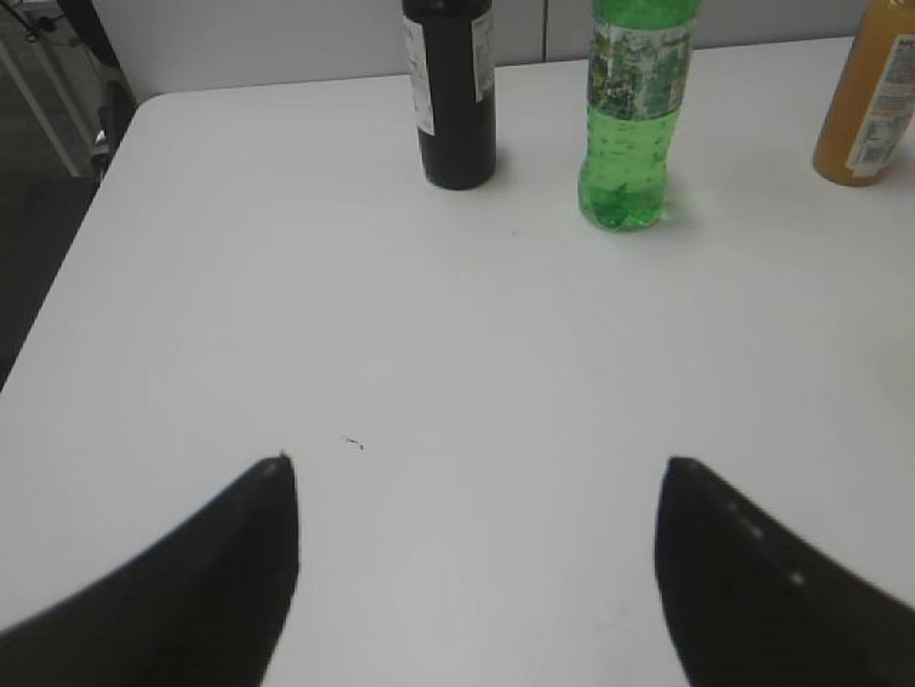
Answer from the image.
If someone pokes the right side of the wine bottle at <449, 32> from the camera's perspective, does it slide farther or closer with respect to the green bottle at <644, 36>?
farther

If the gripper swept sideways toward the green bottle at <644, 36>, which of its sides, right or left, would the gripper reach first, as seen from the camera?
left

